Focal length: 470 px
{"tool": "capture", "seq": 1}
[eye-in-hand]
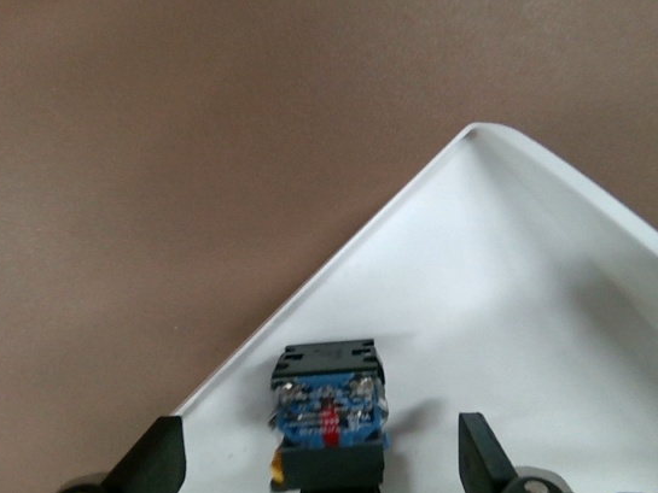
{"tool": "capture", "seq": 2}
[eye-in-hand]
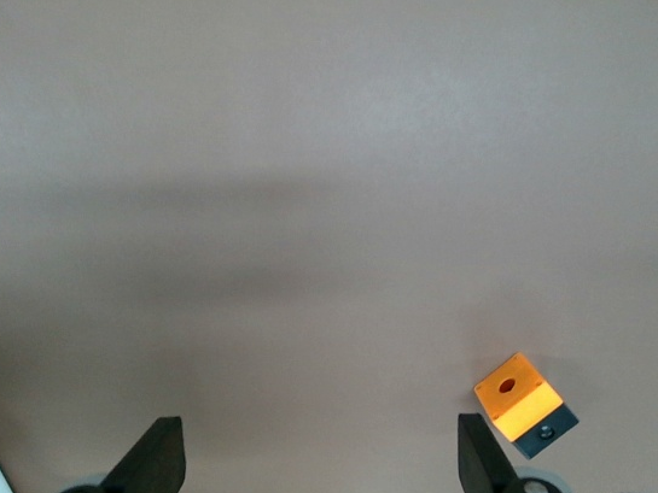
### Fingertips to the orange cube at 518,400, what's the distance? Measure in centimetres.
38.7 cm

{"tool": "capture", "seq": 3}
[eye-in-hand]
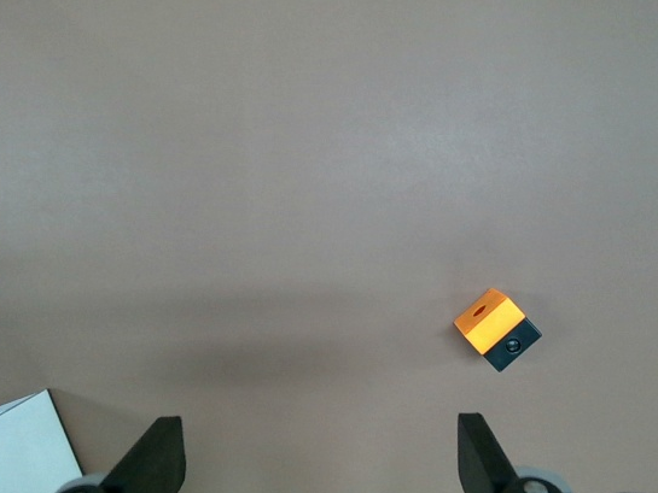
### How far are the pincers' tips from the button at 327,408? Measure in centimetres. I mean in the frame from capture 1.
2.0 cm

